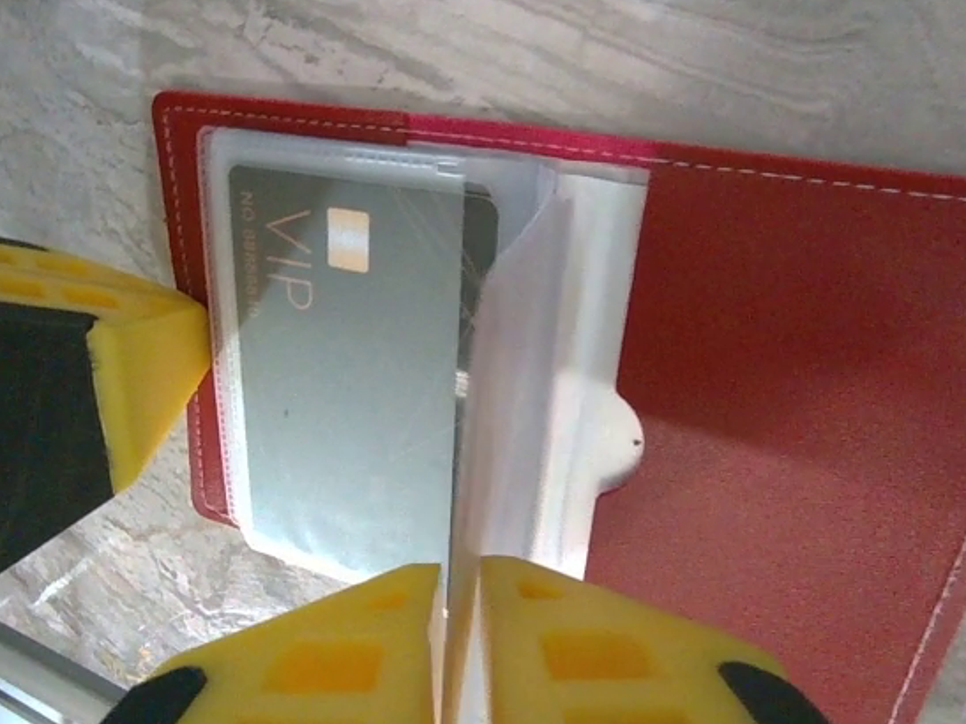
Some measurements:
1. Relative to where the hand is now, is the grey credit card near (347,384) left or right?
left
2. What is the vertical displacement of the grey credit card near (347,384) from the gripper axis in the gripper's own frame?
up: 0.5 cm
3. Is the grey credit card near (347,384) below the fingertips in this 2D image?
no
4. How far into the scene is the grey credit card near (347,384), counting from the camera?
13.4 cm
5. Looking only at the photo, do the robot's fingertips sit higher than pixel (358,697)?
yes
